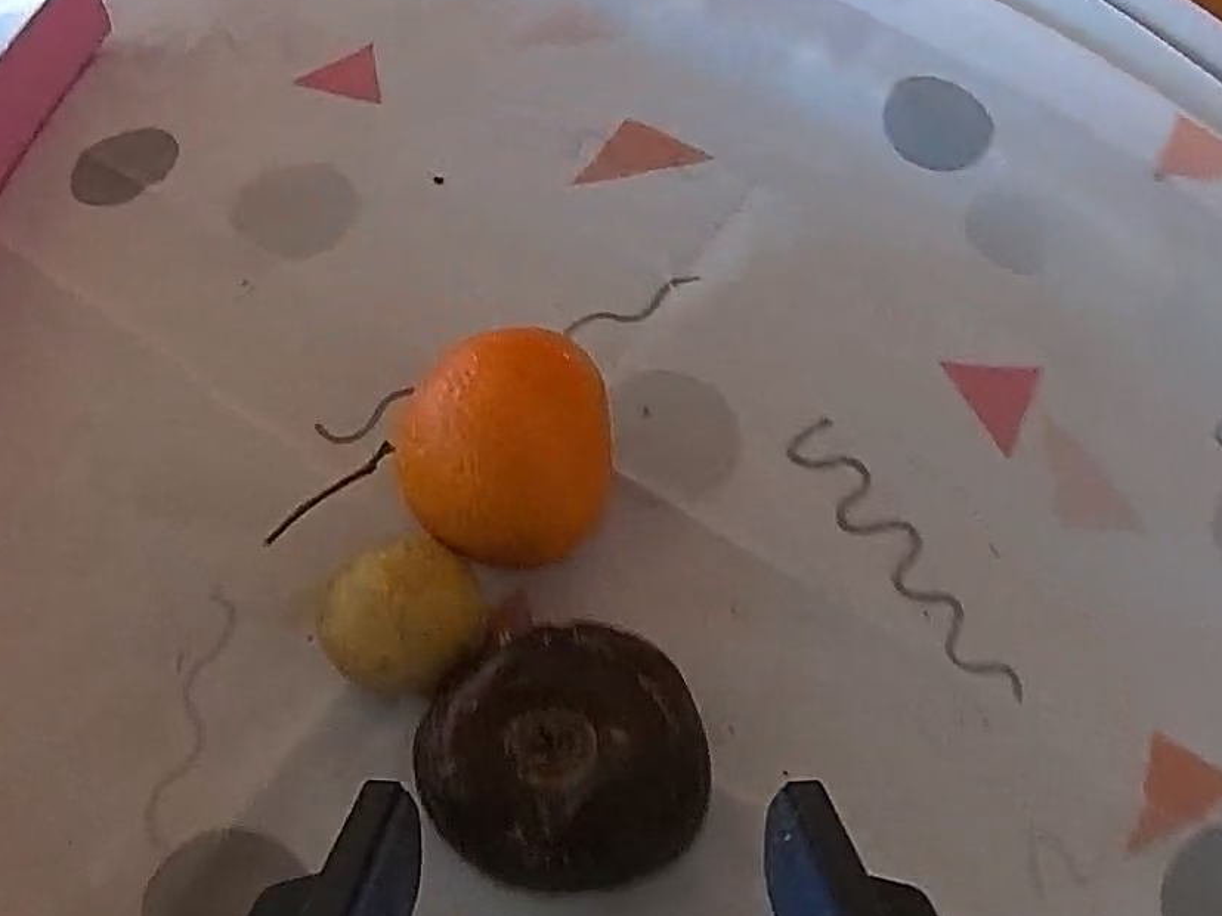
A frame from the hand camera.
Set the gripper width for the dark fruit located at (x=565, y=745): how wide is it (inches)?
I'd say 1.8 inches.
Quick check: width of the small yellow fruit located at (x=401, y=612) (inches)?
Around 1.1 inches, I'd say.
